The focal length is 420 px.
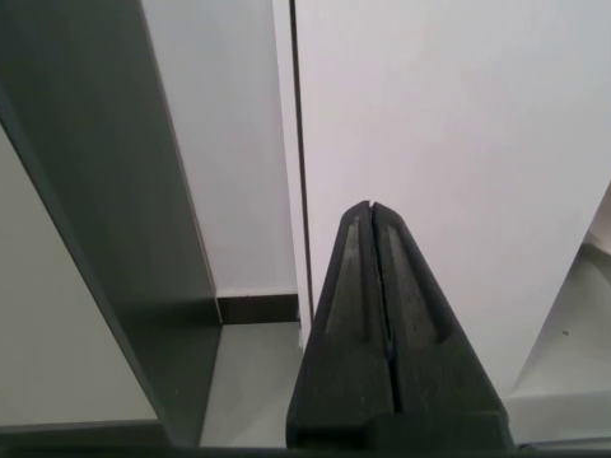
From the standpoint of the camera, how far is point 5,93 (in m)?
0.291

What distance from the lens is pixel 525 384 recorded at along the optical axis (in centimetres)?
54.5

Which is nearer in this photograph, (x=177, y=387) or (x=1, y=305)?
(x=1, y=305)

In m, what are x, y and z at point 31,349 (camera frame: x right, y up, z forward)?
(-0.283, -0.125, 0.449)

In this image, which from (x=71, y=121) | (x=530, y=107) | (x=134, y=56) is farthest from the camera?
(x=134, y=56)

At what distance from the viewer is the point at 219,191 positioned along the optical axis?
662 mm

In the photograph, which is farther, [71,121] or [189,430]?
[189,430]

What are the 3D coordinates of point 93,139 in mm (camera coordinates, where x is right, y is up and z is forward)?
(-192, 82, 396)

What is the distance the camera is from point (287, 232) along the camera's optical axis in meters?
0.706

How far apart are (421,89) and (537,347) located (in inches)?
19.04

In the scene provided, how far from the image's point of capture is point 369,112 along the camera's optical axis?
0.288 meters

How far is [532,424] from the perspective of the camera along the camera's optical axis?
0.602 meters

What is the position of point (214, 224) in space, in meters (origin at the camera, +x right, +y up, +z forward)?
(-0.148, 0.007, 0.701)

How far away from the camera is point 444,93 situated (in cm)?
27.9

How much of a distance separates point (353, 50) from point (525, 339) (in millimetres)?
374

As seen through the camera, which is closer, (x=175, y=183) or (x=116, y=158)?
(x=116, y=158)

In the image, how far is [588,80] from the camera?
274 mm

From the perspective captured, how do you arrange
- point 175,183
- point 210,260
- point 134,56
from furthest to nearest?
point 210,260, point 175,183, point 134,56

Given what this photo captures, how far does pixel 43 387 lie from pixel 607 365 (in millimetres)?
730

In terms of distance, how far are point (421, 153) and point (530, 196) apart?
0.106 metres

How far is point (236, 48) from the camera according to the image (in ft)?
1.752

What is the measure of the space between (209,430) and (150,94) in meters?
0.513

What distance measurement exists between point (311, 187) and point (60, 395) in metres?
0.408
